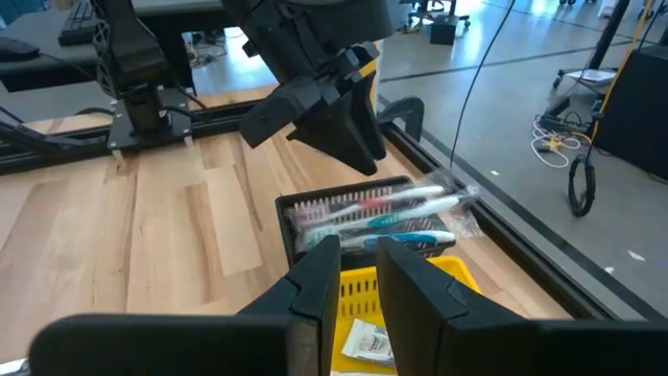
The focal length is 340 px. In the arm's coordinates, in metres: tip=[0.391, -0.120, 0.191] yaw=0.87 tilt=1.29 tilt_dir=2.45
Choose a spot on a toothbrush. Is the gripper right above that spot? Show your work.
Toothbrush: pixel (434, 238)
Where the gripper would land: below the image
Offset right in the image ≈ 0.081 m
Offset up in the image ≈ 0.149 m
Image right, in the arm's axes = (cos(yaw), sin(yaw)) = (cos(0.87), sin(0.87)) = (0.645, 0.764)
Image up, in the arm's axes = (-sin(yaw), cos(yaw)) = (-0.764, 0.645)
Move = offset right * image right + offset up * image up = 0.081 * (0.645, 0.764) + 0.149 * (-0.764, 0.645) = (-0.062, 0.158) m
New position = tip + move = (0.391, -0.120) + (-0.062, 0.158) = (0.329, 0.038) m
Distance to move = sqrt((-0.062)^2 + 0.158^2) = 0.170 m
Lined up (within 0.02 m)? 0.170 >= 0.02, so no
